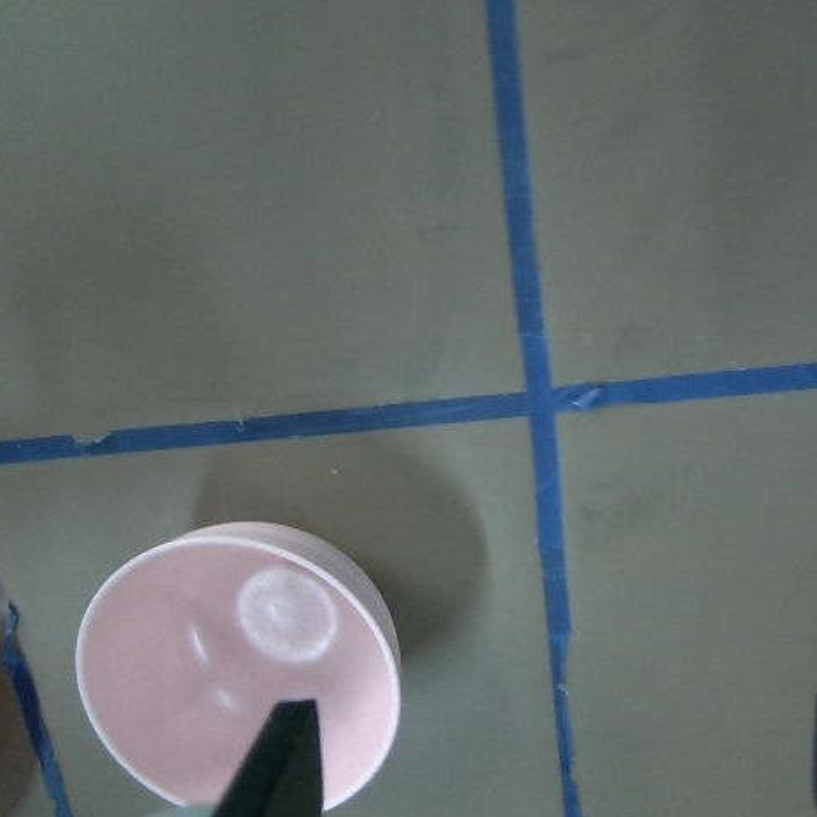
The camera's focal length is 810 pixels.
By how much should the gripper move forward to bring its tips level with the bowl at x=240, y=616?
Approximately 17.8 centimeters
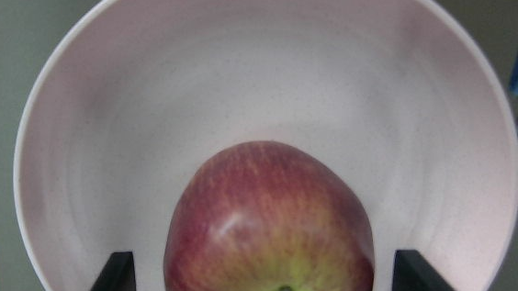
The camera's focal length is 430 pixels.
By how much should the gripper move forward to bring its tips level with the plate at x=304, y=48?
Approximately 2.2 centimeters
